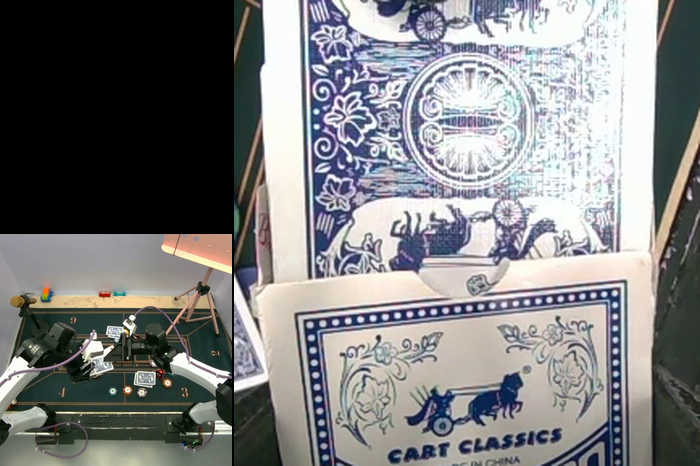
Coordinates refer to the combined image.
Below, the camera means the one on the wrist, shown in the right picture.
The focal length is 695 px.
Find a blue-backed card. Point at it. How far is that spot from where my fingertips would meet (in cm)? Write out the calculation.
Where the fingertips would meet: pixel (481, 375), depth ~ 14.8 cm
Blue-backed card: pixel (462, 79), depth ~ 10.9 cm
Ahead = object depth - fingertip depth = 10.9 - 14.8 = -3.9 cm
Right of the fingertips ~ -0.1 cm
Down from the fingertips ~ -5.3 cm
Total distance = sqrt(ahead**2 + right**2 + down**2) = sqrt((-3.9)**2 + (-0.1)**2 + (-5.3)**2) = 6.6 cm
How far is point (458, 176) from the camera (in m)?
0.110
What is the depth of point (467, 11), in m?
0.108
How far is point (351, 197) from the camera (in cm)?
10.7
